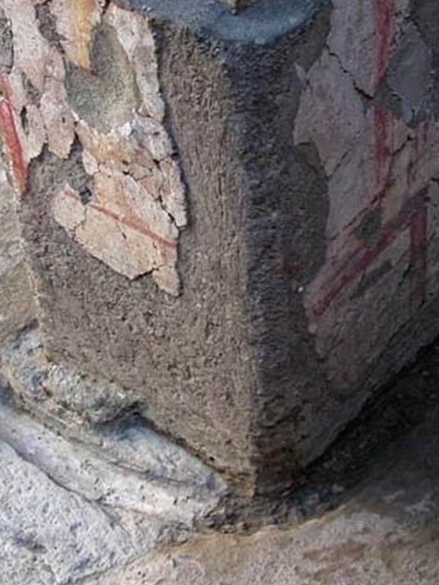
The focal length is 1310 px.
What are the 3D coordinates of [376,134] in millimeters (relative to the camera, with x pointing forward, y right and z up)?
(2159, 260, 260)

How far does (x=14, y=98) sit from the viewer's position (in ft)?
7.24

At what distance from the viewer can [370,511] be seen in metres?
2.31

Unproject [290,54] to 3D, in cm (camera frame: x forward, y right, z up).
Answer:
(186, 10, 34)

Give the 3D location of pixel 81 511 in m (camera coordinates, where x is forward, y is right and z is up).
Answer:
(2.36, -0.25, -0.40)

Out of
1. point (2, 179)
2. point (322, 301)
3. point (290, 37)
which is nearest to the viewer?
point (290, 37)

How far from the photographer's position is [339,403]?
2.40m

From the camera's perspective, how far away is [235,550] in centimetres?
229

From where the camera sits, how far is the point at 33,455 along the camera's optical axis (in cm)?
248

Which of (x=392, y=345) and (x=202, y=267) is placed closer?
(x=202, y=267)

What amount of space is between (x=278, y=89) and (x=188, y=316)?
49 cm

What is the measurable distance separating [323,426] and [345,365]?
0.12 meters

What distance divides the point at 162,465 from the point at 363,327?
45 cm

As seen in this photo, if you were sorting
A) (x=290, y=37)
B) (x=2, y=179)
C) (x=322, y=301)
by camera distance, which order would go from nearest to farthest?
(x=290, y=37), (x=322, y=301), (x=2, y=179)

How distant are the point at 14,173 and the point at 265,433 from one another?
25.2 inches

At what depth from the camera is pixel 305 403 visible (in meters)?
2.30

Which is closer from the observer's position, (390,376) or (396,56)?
(396,56)

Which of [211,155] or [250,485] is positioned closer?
[211,155]

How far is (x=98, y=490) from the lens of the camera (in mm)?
2401

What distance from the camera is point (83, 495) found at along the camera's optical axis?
2393 mm

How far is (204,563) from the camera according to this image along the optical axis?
89.2 inches

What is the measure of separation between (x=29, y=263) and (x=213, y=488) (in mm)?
538

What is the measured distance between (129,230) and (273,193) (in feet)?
1.02
